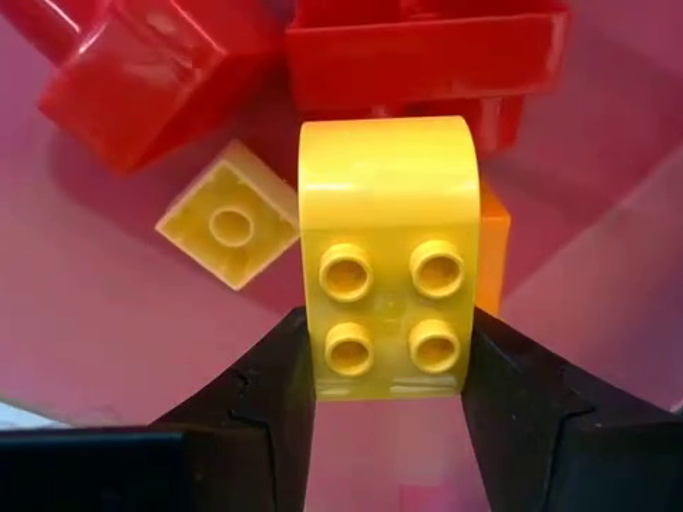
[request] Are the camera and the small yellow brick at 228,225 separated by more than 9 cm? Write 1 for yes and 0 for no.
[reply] 1
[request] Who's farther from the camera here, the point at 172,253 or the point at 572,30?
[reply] point at 172,253
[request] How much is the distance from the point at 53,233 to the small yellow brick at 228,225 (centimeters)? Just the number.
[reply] 7.3
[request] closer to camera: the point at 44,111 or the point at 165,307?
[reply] point at 44,111
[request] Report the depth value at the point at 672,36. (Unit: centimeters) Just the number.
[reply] 13.3
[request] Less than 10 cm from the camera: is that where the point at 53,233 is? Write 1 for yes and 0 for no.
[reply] 0
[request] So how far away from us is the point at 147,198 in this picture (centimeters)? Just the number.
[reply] 15.7
